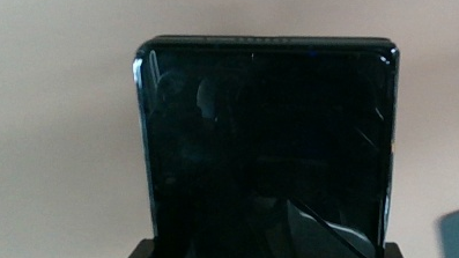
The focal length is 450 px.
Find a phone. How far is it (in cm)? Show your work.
Pixel: (268, 131)
Endpoints: (150, 198), (387, 198)
Size in the image = 387 - 150 = 237 px
True size ≈ 6.9 cm
Distance = focal length · true size / size in the image = 450 · 6.9 / 237 = 13.1 cm
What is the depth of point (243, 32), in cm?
33.9
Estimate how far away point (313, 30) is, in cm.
34.8
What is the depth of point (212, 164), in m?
0.126
